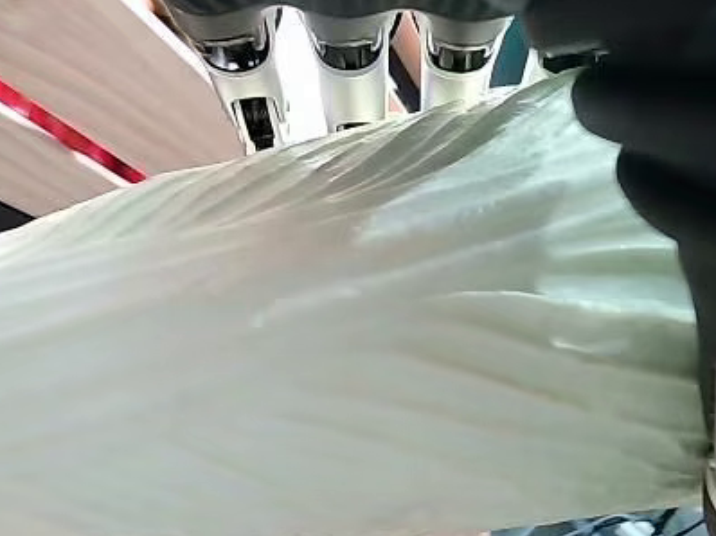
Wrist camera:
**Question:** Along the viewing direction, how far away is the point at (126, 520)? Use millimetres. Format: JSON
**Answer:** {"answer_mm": 104}

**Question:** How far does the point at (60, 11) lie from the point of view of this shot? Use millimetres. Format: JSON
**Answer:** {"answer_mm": 265}

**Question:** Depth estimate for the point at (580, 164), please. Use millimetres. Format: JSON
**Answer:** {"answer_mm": 82}

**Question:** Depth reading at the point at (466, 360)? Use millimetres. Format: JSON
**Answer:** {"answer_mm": 84}

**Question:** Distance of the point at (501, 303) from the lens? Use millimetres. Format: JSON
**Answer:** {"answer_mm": 81}

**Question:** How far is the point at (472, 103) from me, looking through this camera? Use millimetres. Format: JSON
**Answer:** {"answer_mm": 94}

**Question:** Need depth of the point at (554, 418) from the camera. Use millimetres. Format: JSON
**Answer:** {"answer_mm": 84}

